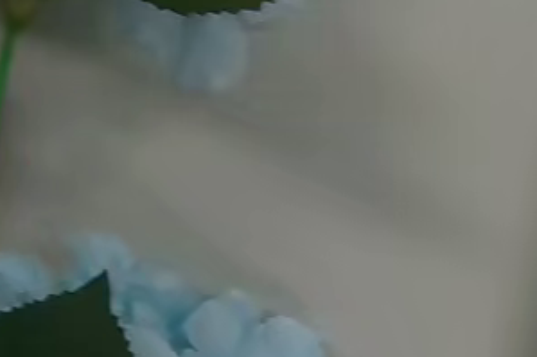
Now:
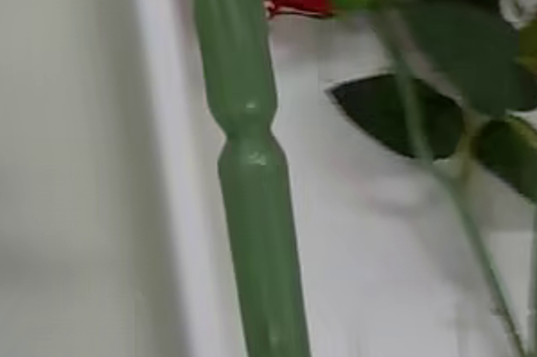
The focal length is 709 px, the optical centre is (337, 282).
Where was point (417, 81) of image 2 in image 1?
out of view
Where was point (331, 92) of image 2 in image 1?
out of view
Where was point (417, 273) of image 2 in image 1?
out of view
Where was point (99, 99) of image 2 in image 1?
out of view
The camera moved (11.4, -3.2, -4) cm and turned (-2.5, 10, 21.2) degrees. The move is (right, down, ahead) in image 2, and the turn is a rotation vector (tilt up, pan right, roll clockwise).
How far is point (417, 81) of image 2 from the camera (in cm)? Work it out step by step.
Match in image 1: out of view, so can't triangulate
Depth ≈ 29.5 cm
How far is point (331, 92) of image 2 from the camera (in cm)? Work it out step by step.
Match in image 1: out of view, so can't triangulate
Depth ≈ 29.9 cm
